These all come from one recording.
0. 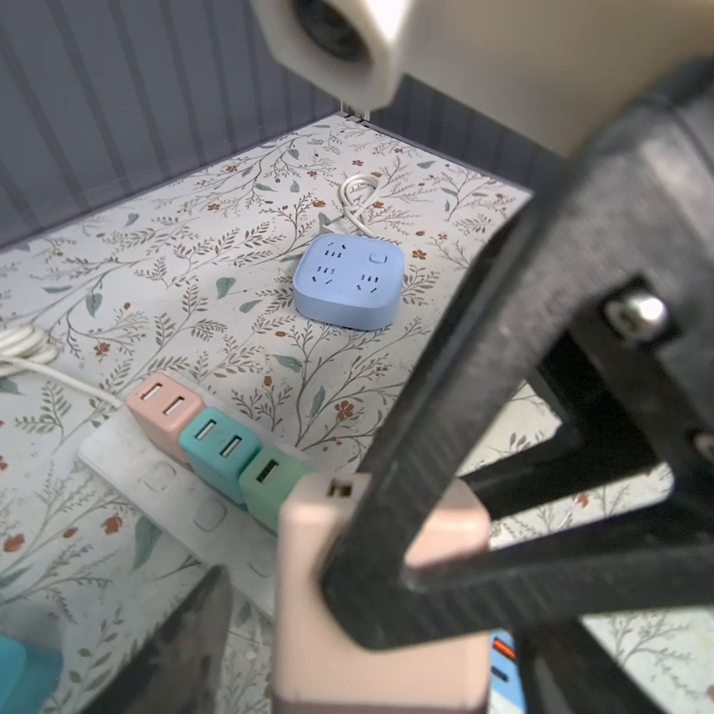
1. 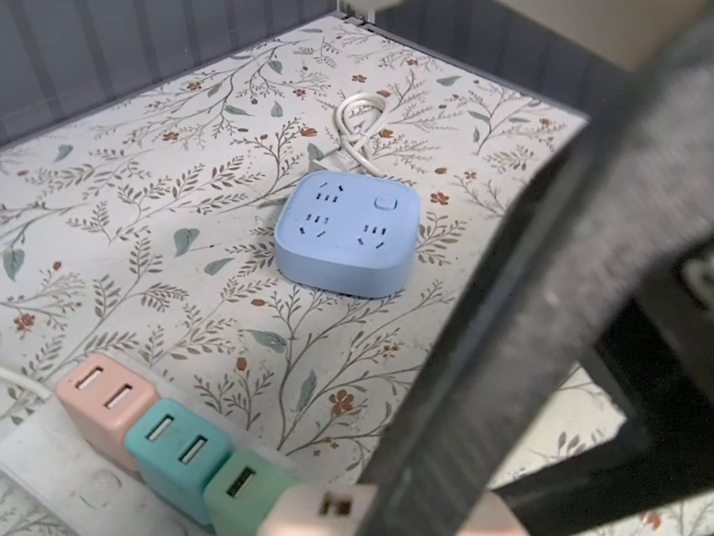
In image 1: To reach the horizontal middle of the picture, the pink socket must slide right.
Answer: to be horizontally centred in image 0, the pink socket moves right.
